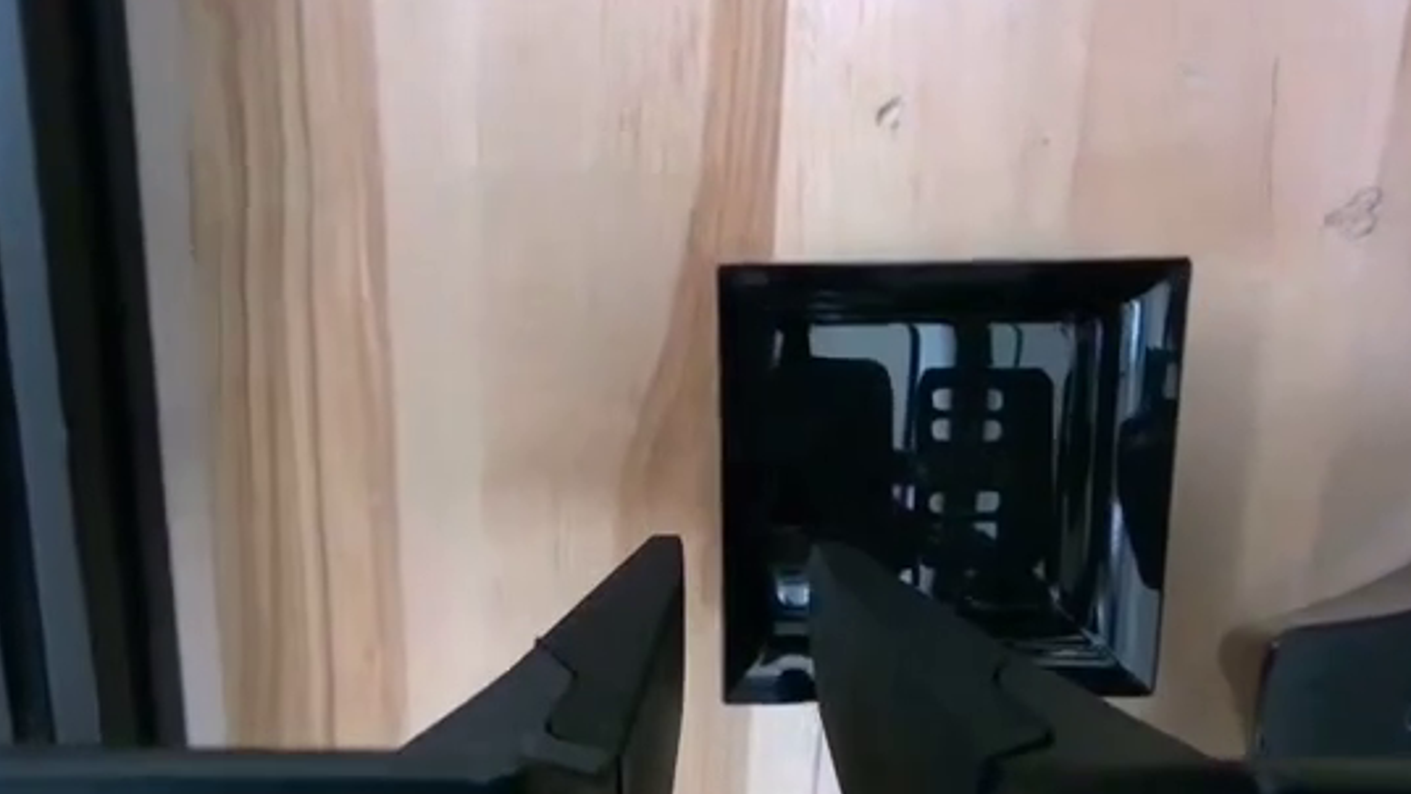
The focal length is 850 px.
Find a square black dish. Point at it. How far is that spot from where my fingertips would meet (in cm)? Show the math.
Where the fingertips would meet: at (763, 586), depth ≈ 11.0 cm
Square black dish: at (949, 393), depth ≈ 11.7 cm
Ahead = object depth − fingertip depth = 11.7 − 11.0 = 0.7 cm
Right of the fingertips ≈ 2.6 cm
Down from the fingertips ≈ -2.5 cm
Distance = √(ahead² + right² + down²) = √(0.7² + 2.6² + (-2.5)²) = 3.7 cm
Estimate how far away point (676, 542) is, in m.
0.104
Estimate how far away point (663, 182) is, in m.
0.126
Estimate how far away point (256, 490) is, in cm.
13.4
